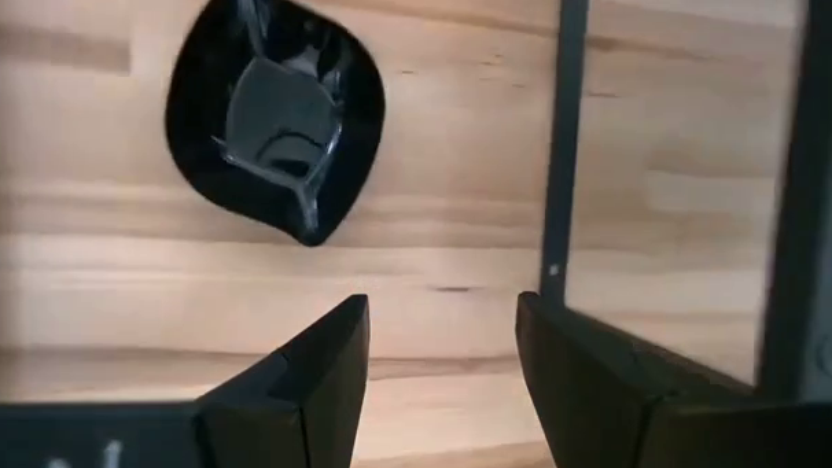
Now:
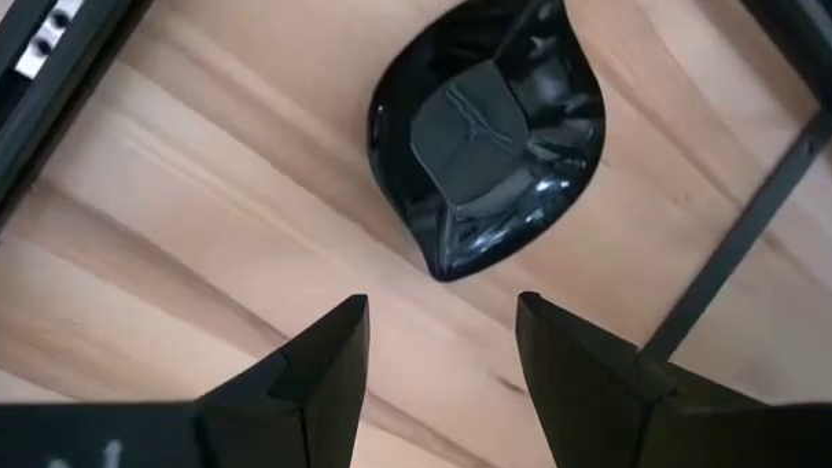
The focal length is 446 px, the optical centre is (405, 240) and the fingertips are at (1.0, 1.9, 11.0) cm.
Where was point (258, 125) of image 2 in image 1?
[117, 216]
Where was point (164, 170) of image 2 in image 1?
[75, 290]
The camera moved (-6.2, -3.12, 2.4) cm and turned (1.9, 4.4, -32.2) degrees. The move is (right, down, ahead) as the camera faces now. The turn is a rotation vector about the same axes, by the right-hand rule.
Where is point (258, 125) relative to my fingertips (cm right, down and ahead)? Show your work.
In image 1: (117, 216)
Lens distortion: small
Without the rotation = (117, 216) rotated by (-1.9, -4.4, 32.2) degrees = (127, 63)
Disparity in x = 127 − 258 = -131 px
Pixels from centre = 127 − 405 = -278 px
Depth = (focal length × move right − pixels from centre × move ahead) ÷ disparity = (446 × (-6.2) − (-278) × 2.4) ÷ (-131) = (-2765.2 − (-667.2)) ÷ (-131) = -2098 ÷ (-131) = 16.0 cm
Right of the camera = (x − centre x) × depth ÷ focal length = (258 − 405) × 16.0 ÷ 446 = -5.3 cm
Down from the camera = (y − centre y) × depth ÷ focal length = (125 − 240) × 16.0 ÷ 446 = -4.1 cm
Offset = (right, down, depth) − fingertips = (-5.3, -4.1, 16.0) − (1.0, 1.9, 11.0) = (-6.3, -6.0, 5.0) cm
Between the fingers? no
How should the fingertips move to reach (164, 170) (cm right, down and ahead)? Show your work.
In image 1: (75, 290)
Lens distortion: small
Without the rotation = (75, 290) rotated by (-1.9, -4.4, 32.2) degrees = (43, 103)
Disparity in x = 43 − 164 = -121 px
Pixels from centre = 43 − 405 = -362 px
Depth = (focal length × move right − pixels from centre × move ahead) ÷ disparity = (446 × (-6.2) − (-362) × 2.4) ÷ (-121) = (-2765.2 − (-868.8)) ÷ (-121) = -1896.4 ÷ (-121) = 15.7 cm
Right of the camera = (x − centre x) × depth ÷ focal length = (164 − 405) × 15.7 ÷ 446 = -8.5 cm
Down from the camera = (y − centre y) × depth ÷ focal length = (170 − 240) × 15.7 ÷ 446 = -2.5 cm
Offset = (right, down, depth) − fingertips = (-8.5, -2.5, 15.7) − (1.0, 1.9, 11.0) = (-9.5, -4.4, 4.7) cm
Between the fingers? no
